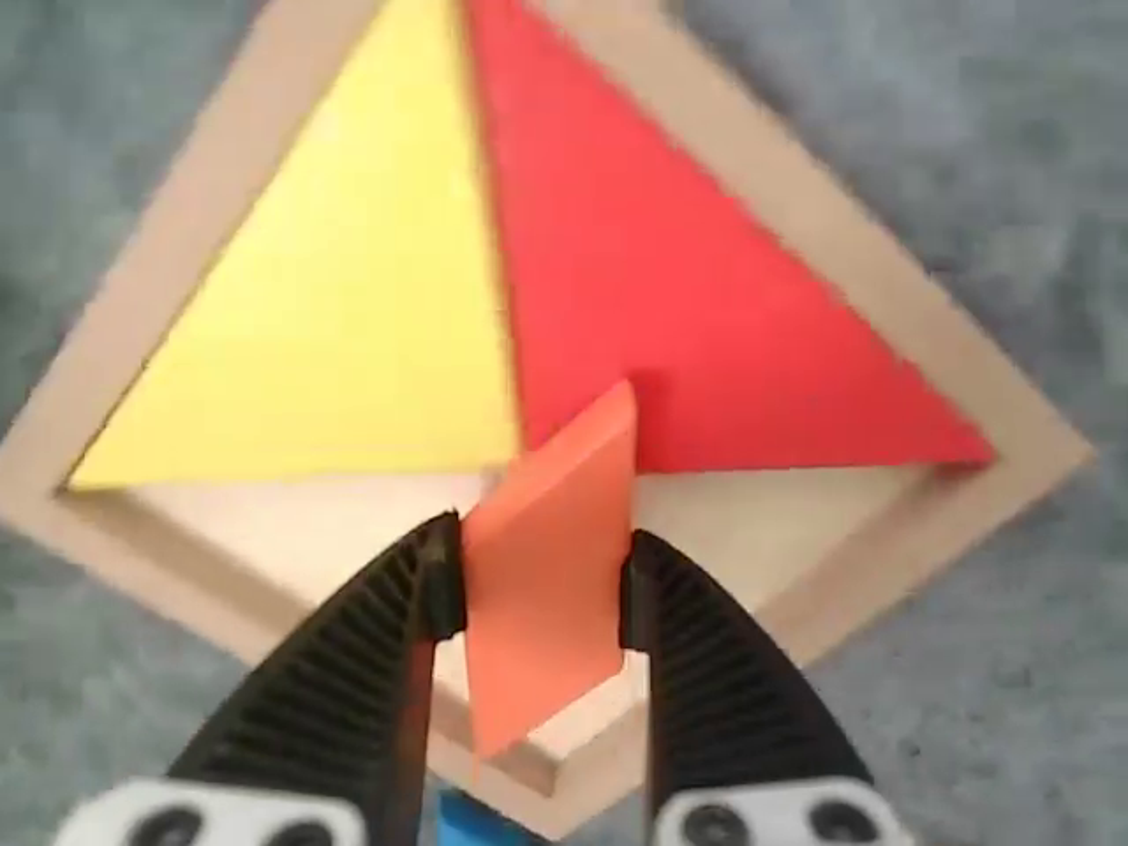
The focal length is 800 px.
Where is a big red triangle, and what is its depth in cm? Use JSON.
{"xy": [670, 300], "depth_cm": 11.0}
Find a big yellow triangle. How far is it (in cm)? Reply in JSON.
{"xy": [335, 335], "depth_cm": 11.3}
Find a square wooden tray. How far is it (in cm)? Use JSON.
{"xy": [850, 215], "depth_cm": 10.6}
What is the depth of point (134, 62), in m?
0.107
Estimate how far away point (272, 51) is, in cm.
9.8
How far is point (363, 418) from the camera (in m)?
0.119
